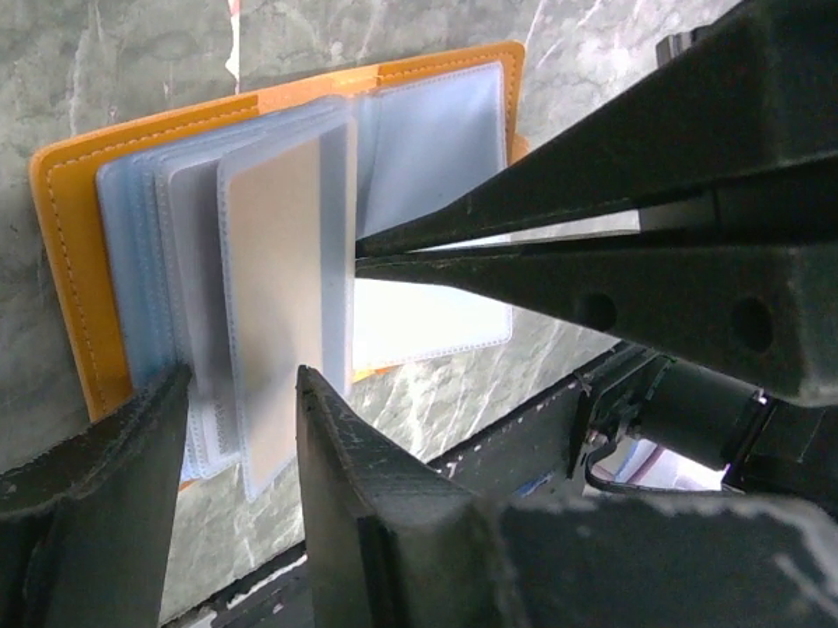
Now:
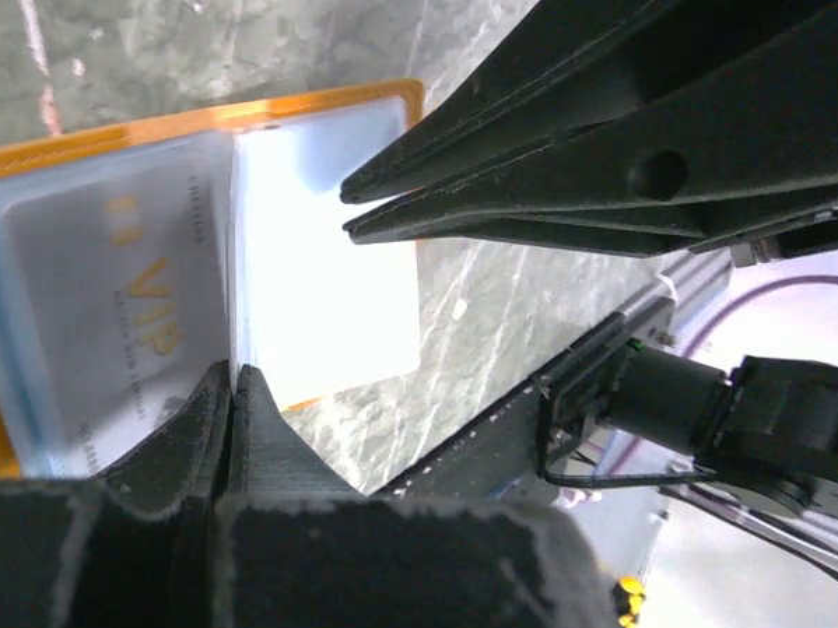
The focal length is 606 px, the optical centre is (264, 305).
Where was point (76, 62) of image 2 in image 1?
out of view
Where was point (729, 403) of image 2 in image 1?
[762, 422]
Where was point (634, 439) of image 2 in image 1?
[654, 452]
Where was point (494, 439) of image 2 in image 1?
[535, 431]
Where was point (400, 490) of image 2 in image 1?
[452, 463]
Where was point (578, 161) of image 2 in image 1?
moved
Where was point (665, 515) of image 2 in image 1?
hidden
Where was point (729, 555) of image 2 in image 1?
hidden
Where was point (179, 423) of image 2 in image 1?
on the gripper
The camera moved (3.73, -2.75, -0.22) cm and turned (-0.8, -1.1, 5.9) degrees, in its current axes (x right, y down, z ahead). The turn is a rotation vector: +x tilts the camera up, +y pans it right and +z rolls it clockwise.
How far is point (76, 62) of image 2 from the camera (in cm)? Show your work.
Same point in image 1: out of view, so can't triangulate
Depth by eye: about 13.7 cm
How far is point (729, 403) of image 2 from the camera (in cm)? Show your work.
Same point in image 1: (762, 422)
Lens distortion: too large to triangulate
Depth by eye: about 37.0 cm
